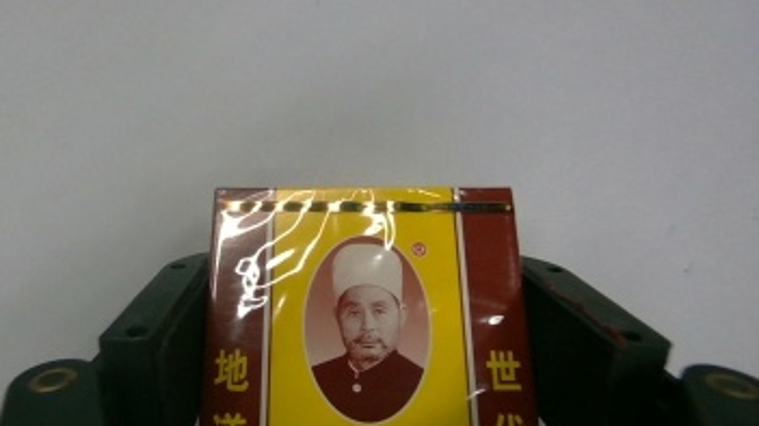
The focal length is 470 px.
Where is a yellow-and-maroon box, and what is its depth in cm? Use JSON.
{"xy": [368, 420], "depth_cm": 7.9}
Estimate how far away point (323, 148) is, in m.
0.120
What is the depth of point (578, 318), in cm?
6.9
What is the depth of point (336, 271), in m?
0.087
